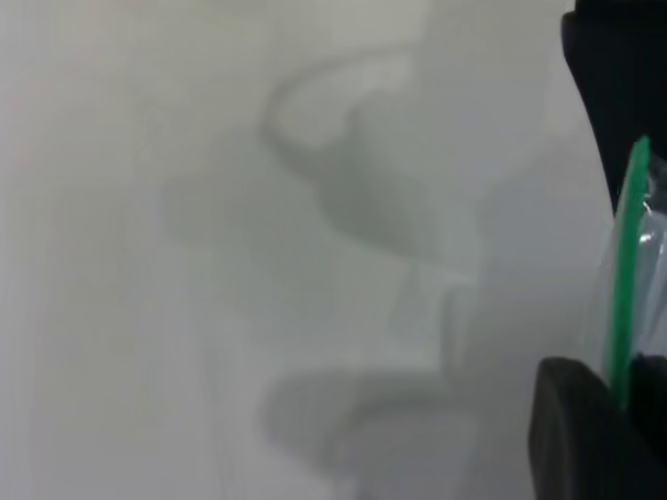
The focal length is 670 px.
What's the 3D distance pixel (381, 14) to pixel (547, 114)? ~8.2cm
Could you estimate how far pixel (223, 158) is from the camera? ~27.9cm
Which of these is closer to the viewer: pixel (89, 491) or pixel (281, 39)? pixel (89, 491)
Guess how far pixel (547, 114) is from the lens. ~27.7cm
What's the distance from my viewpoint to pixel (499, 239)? ~26.5cm
